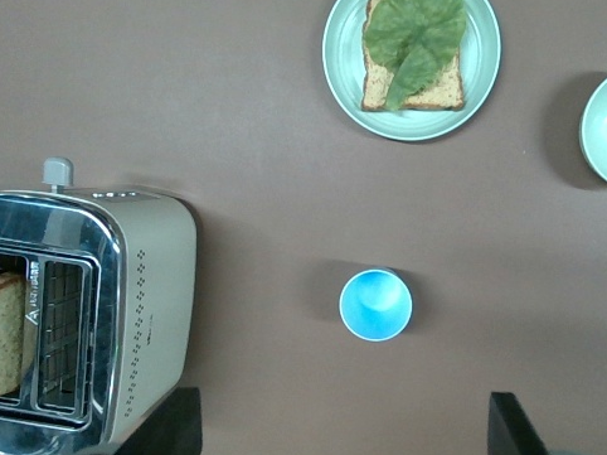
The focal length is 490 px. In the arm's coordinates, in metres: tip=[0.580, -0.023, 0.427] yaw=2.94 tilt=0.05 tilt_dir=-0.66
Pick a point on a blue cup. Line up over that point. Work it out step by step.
Blue cup: pixel (374, 300)
Spot straight below the gripper: (385, 261)
Gap right in the image ≈ -0.014 m
Gap up in the image ≈ -0.047 m
Image right, in the arm's axes = (cos(yaw), sin(yaw)) = (cos(2.94), sin(2.94)) = (-0.980, 0.200)
Image up, in the arm's axes = (-sin(yaw), cos(yaw)) = (-0.200, -0.980)
Move = gap right × image right + gap up × image up = -0.014 × (-0.980, 0.200) + (-0.047) × (-0.200, -0.980) = (0.023, 0.043) m
Goal = tip + move = (0.580, -0.023) + (0.023, 0.043) = (0.603, 0.020) m
Distance to move = √(0.023² + 0.043²) = 0.049 m
Lined up before the move (within 0.02 m)? 0.049 ≥ 0.02, so no
